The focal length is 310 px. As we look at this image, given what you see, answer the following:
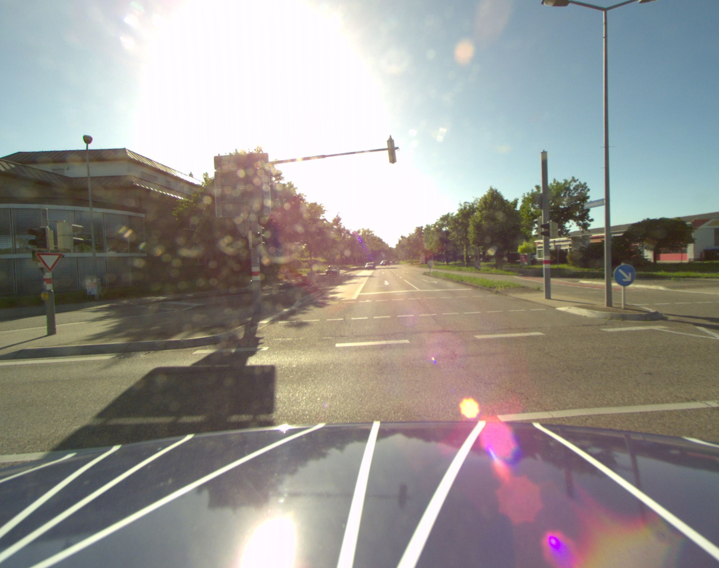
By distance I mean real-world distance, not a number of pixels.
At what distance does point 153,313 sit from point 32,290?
15279 mm

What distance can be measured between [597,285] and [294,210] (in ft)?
76.7

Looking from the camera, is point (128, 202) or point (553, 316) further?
point (128, 202)

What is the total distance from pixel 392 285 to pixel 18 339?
55.0ft

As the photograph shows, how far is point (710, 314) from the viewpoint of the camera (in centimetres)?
821

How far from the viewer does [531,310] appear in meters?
10.0

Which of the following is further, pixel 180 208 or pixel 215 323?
pixel 180 208

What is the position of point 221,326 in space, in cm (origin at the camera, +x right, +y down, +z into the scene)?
(-409, 125, 966)

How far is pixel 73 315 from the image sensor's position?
14.5 m

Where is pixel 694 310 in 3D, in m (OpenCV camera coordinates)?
(10.15, 0.80, 8.85)

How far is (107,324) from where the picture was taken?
443 inches

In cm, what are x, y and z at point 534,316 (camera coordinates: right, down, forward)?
(529, 96, 910)

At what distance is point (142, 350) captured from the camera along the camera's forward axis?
679 cm

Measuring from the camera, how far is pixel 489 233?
1320 inches

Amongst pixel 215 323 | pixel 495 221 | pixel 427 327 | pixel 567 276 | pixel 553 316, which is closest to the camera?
pixel 427 327

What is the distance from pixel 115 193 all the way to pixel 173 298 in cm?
1407

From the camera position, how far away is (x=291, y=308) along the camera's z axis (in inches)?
520

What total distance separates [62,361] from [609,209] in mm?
13327

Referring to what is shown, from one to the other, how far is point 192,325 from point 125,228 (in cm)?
2034

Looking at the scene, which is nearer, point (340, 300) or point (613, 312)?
point (613, 312)

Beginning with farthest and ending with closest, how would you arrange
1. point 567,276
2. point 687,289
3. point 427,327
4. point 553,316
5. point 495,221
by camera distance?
point 495,221, point 567,276, point 687,289, point 553,316, point 427,327

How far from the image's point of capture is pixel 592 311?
8708 mm

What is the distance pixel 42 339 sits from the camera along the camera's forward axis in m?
9.02
